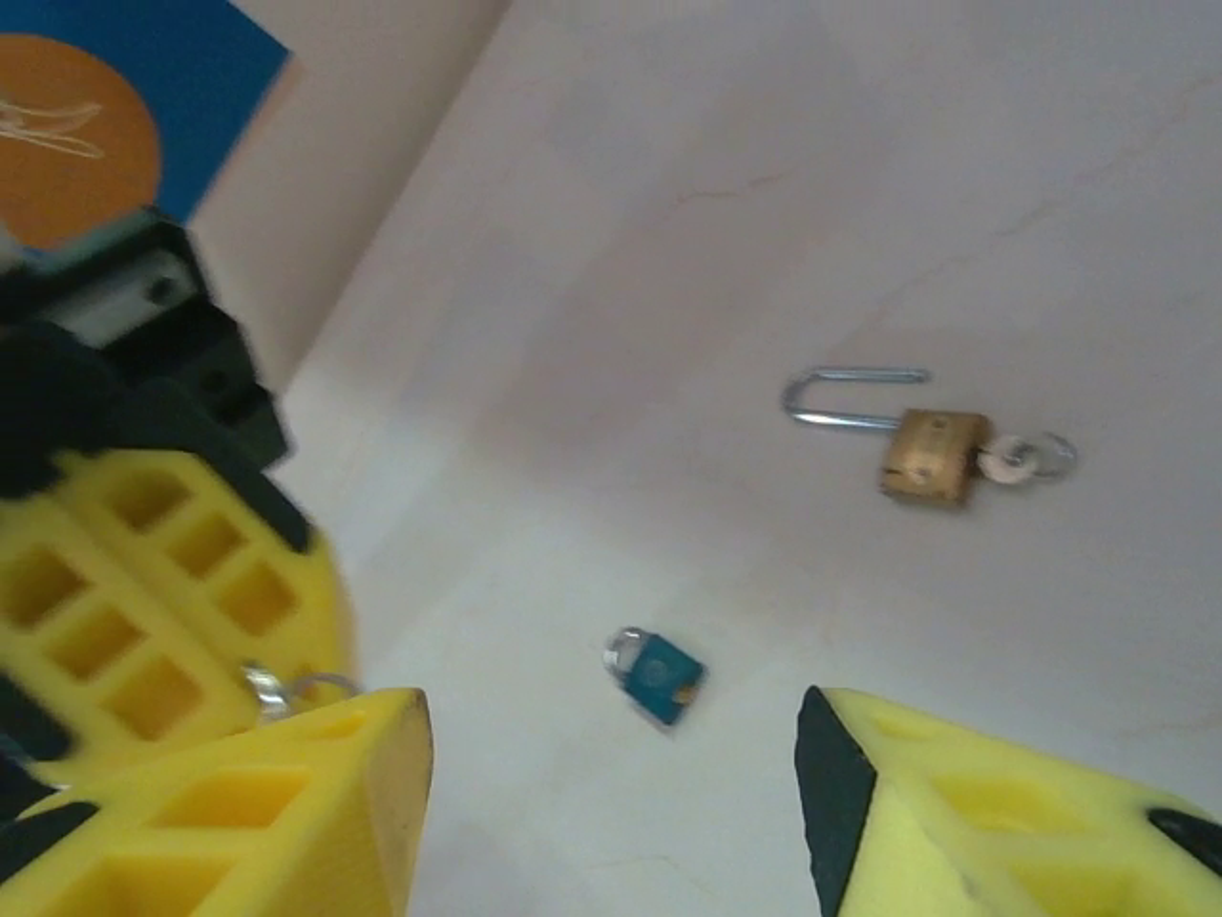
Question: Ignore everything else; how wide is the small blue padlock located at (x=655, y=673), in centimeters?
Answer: Approx. 2.4 cm

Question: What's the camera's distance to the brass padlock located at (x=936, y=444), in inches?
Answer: Approx. 9.1 in

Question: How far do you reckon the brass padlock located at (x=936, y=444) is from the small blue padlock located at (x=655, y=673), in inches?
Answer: Approx. 4.8 in

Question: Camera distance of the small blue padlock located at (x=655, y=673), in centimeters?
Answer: Approx. 26.9 cm

